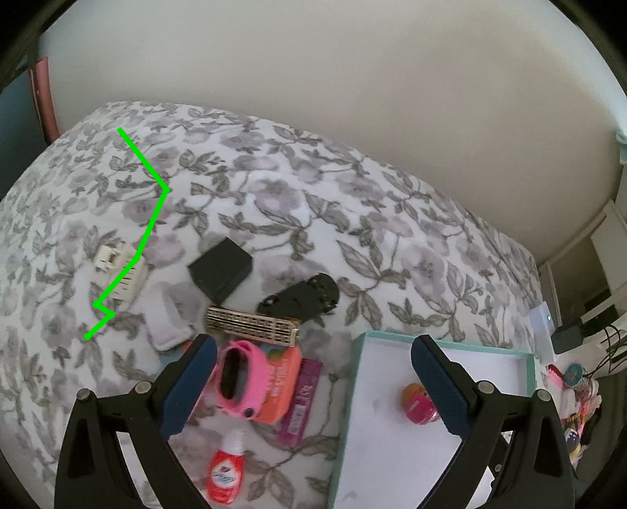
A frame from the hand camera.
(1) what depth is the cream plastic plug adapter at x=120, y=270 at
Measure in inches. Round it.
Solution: 7 inches
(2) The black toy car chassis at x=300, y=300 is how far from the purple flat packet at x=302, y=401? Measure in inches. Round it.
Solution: 3 inches
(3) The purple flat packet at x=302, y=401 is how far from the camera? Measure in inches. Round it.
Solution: 7 inches
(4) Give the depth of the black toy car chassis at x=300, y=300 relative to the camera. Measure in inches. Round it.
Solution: 8 inches
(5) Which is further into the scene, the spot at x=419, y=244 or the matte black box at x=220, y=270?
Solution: the spot at x=419, y=244
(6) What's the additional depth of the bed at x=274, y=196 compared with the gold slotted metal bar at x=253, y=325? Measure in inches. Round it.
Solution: 4 inches
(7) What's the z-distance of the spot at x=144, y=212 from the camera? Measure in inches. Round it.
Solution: 9 inches
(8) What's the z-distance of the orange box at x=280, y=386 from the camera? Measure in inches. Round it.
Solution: 7 inches
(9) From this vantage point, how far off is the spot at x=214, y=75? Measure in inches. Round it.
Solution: 14 inches
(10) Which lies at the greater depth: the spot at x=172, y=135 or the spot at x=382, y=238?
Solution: the spot at x=172, y=135
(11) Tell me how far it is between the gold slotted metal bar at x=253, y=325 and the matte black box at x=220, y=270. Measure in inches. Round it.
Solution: 2 inches
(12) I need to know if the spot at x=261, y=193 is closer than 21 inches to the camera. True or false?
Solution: true
